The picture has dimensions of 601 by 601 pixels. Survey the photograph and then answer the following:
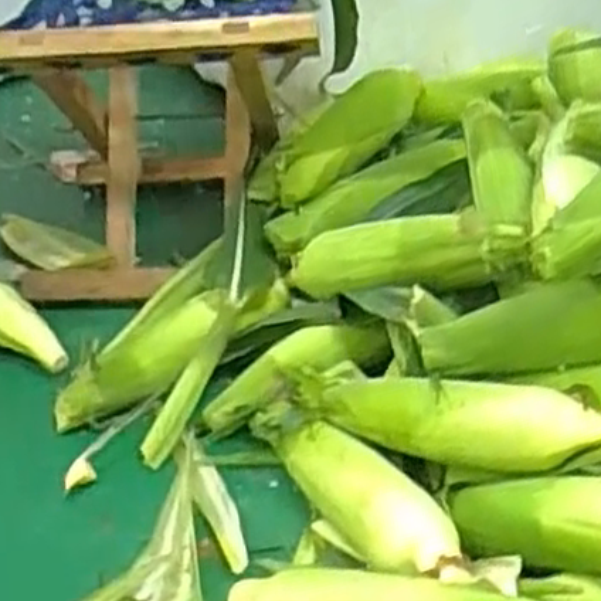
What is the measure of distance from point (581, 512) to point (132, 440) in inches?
14.03

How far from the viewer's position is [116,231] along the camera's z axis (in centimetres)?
94.4

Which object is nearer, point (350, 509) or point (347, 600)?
point (347, 600)

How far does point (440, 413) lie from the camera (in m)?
0.659

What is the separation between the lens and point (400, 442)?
2.274 ft

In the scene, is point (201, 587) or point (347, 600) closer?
point (347, 600)

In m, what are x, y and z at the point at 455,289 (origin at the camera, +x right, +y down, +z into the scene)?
(0.113, -0.008, 0.754)

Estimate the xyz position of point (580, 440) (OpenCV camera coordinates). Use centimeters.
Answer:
(17.0, 8.5, 62.0)

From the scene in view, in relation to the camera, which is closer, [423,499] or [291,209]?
[423,499]

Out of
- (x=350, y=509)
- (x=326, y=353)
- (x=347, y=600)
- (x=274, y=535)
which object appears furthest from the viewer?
(x=326, y=353)

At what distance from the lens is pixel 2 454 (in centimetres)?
82.8

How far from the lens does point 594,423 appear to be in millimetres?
617

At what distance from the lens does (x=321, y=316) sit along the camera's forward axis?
0.821m

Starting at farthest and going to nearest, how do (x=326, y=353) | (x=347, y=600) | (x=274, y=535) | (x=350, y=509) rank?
1. (x=326, y=353)
2. (x=274, y=535)
3. (x=350, y=509)
4. (x=347, y=600)

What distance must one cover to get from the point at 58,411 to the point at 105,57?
270mm

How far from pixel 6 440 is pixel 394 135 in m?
0.446

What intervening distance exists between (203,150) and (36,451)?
39.4 cm

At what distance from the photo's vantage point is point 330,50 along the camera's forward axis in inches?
41.05

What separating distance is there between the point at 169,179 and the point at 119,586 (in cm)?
55.0

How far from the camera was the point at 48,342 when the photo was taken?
859 millimetres

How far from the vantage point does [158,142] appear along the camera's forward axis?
3.505 feet

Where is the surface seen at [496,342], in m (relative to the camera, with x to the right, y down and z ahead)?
(0.133, 0.028, 0.698)

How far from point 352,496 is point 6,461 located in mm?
309
